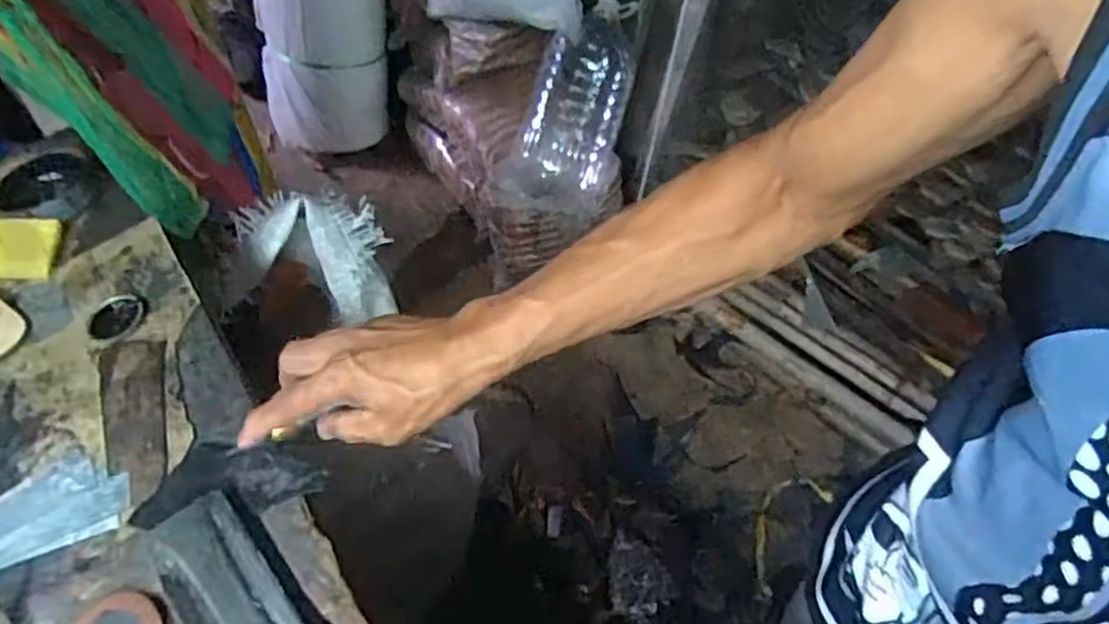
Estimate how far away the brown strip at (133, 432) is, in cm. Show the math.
Edges: (133, 341), (136, 505)
Real size ~ 11.9 cm
Size in pixels = sqrt((136 - 133)**2 + (505 - 341)**2) = 164 px
Focal length ~ 750 px
Distance = focal length * real size / size in pixels = 750 * 11.9 / 164 = 54.4 cm
